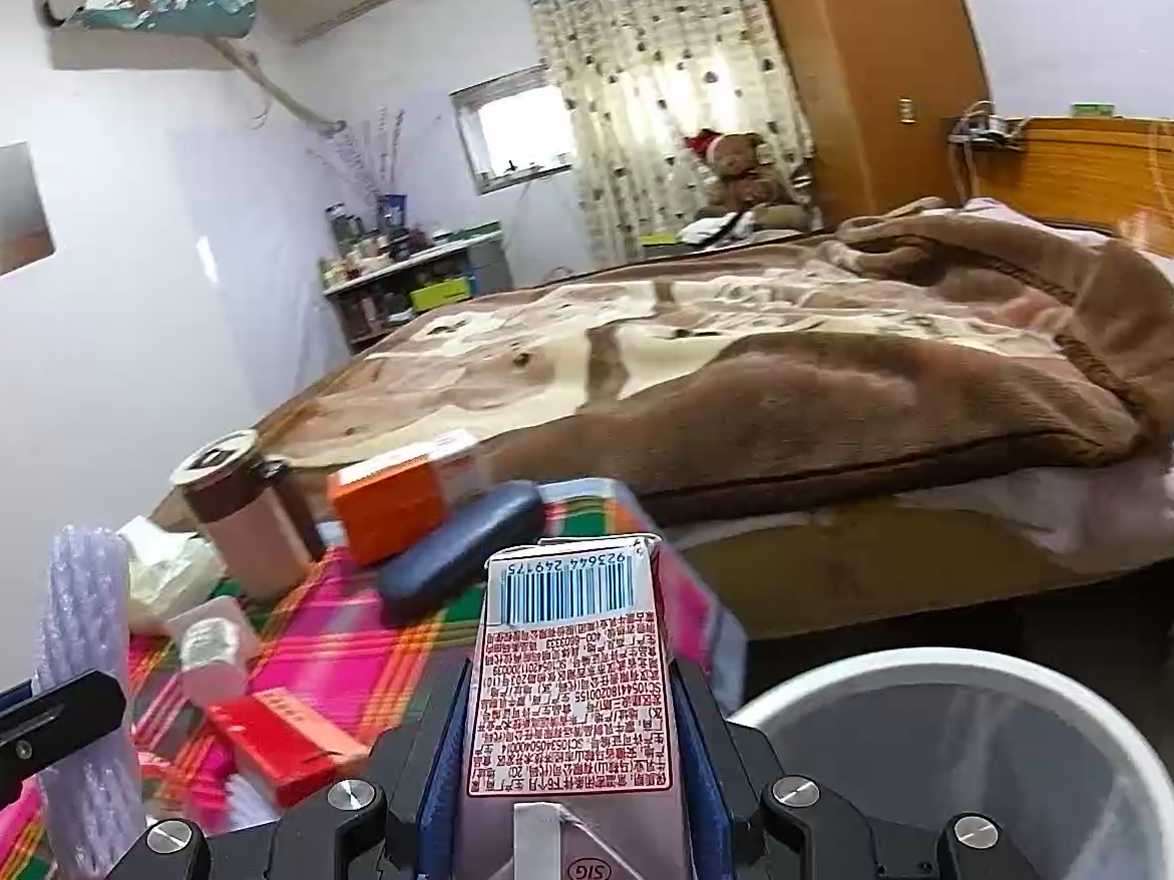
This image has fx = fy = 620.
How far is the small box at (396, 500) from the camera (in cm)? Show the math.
True size ≈ 12.5 cm
Edges: (342, 522), (484, 465)
Size in pixels = √((484 − 342)² + (522 − 465)²) = 153 px
Distance = focal length × true size / size in pixels = 620 × 12.5 / 153 = 50.7 cm
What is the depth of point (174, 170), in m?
1.578
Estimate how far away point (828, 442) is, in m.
0.603
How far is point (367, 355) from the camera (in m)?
1.556
